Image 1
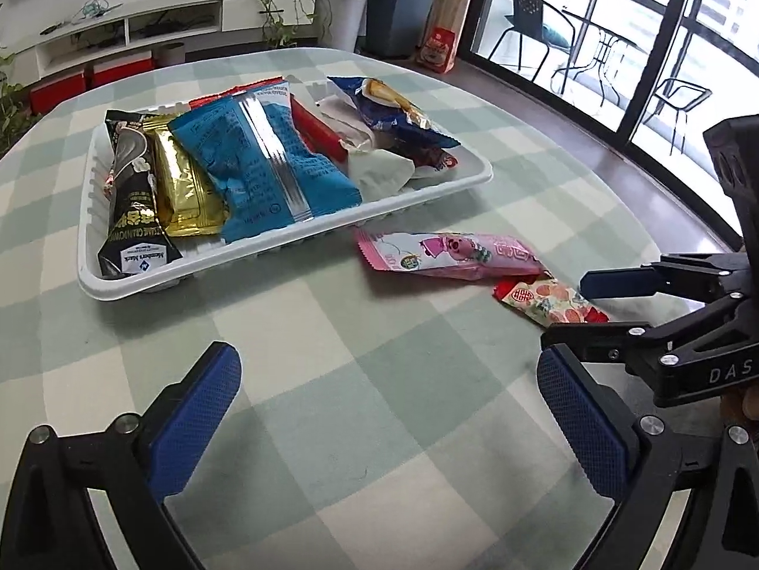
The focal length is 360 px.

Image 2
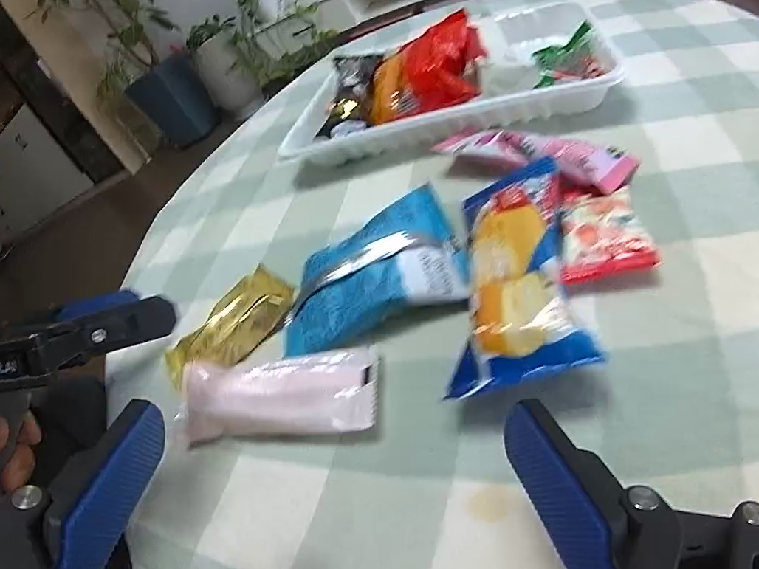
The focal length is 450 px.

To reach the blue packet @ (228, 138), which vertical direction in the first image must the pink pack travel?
up
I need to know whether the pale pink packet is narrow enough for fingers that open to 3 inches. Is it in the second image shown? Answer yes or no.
Yes
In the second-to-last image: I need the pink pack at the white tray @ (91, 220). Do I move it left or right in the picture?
left
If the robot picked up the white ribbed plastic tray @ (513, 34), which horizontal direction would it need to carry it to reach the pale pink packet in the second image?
left
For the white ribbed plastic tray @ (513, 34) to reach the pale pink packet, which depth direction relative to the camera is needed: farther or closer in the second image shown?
closer
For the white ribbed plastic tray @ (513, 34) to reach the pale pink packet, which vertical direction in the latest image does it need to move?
down
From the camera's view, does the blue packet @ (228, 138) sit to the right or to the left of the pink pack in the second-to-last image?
left
